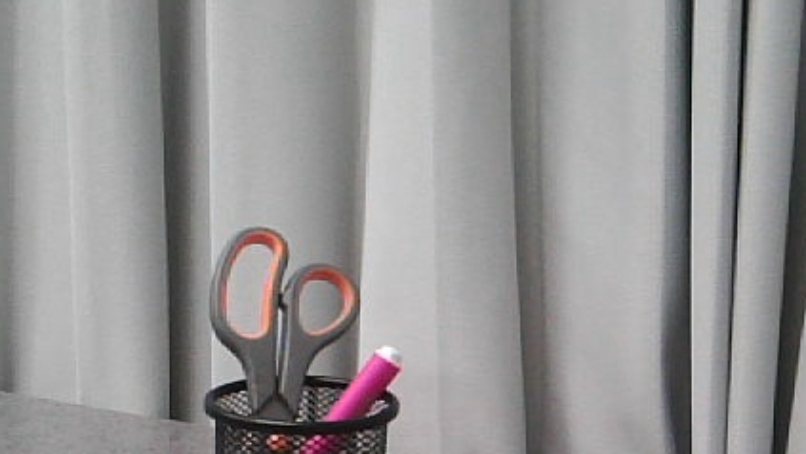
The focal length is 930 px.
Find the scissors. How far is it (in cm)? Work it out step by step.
Location: (277, 351)
Opposite edges: (212, 291), (316, 354)
Apparent size = sqrt((316 - 212)**2 + (354 - 291)**2) = 122 px
Physical size ~ 6.1 cm
Distance = focal length * physical size / apparent size = 930 * 6.1 / 122 = 46.5 cm
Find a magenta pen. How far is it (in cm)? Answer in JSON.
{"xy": [383, 365], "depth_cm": 46.5}
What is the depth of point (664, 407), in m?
0.659
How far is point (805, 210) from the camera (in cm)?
61.5
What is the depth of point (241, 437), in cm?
41.8
